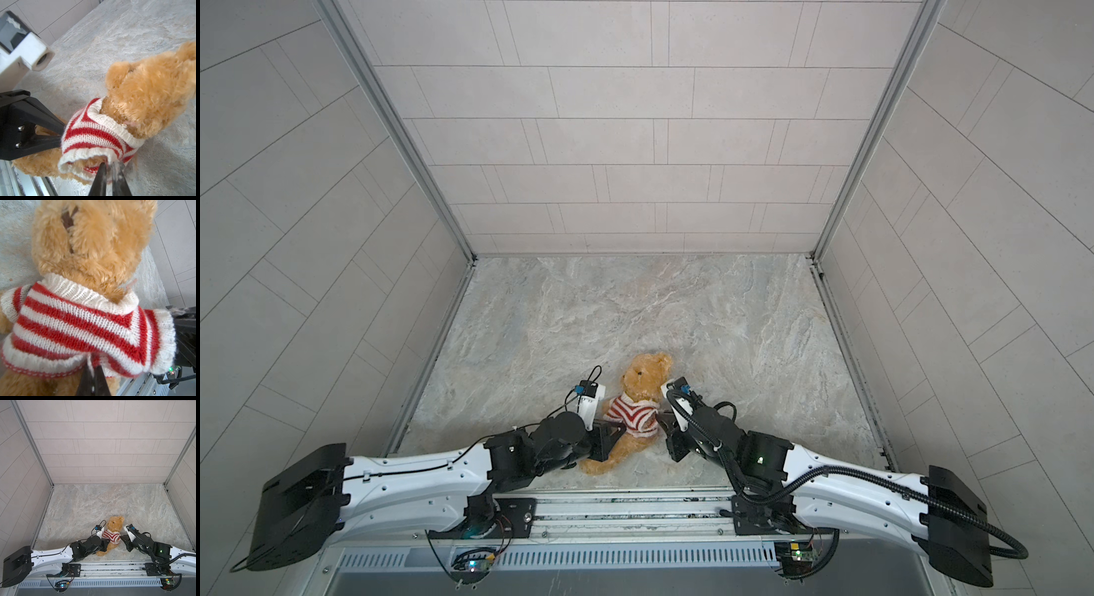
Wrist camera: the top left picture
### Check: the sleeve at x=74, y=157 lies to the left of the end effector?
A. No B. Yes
B

